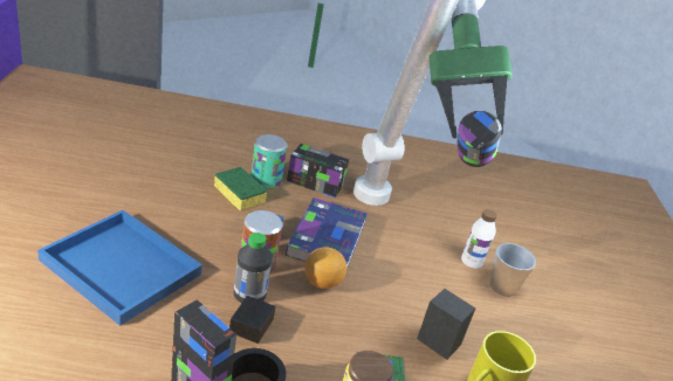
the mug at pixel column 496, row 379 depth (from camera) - 1.1 meters.
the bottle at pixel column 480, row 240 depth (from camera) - 1.4 meters.
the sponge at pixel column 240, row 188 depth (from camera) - 1.5 meters.
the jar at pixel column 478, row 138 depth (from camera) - 1.1 meters.
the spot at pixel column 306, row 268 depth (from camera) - 1.3 meters.
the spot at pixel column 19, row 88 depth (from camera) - 1.7 meters.
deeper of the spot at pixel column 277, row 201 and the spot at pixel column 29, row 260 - The spot at pixel column 277, row 201.
